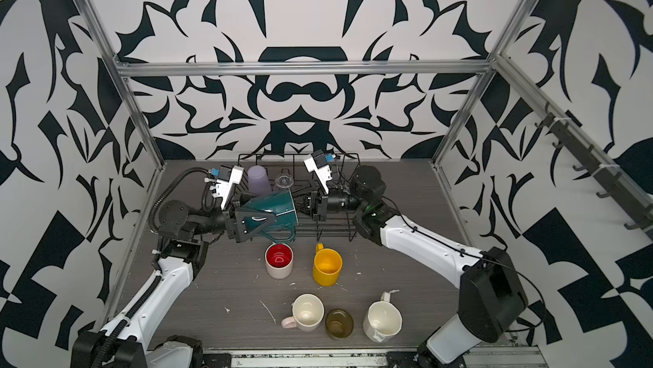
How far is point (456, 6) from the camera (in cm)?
83.1
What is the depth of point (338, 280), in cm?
89.7
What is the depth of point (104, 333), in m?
0.422
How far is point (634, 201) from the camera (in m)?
0.542
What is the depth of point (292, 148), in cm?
123.4
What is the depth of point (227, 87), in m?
1.034
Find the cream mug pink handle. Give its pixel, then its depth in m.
(307, 314), 0.834 m
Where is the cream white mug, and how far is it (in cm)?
(382, 320), 82.4 cm
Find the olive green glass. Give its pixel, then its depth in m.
(339, 323), 0.822 m
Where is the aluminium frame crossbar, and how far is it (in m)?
(288, 68), 0.954 m
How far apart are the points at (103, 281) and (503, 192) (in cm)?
125.6
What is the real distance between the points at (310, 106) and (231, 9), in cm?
41.0
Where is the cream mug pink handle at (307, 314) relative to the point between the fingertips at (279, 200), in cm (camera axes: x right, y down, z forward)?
7.7, 32.8, 16.5
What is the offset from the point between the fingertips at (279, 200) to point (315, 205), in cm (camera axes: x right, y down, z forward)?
8.1, 1.1, -1.6
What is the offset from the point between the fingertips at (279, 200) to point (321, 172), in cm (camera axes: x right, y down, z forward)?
9.4, -6.3, -2.6
